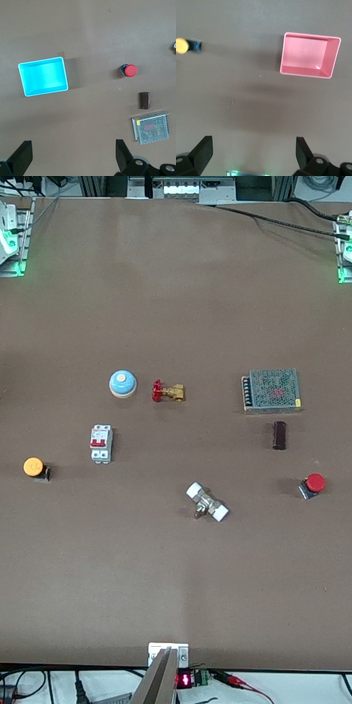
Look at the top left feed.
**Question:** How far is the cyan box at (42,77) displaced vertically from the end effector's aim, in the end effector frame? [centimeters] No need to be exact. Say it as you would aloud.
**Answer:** eight centimetres up

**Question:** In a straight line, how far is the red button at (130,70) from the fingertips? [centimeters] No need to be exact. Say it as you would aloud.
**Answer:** thirty-four centimetres

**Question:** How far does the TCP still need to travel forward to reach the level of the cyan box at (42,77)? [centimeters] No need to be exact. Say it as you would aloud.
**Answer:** thirty-six centimetres

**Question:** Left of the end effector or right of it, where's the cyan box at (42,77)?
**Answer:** left

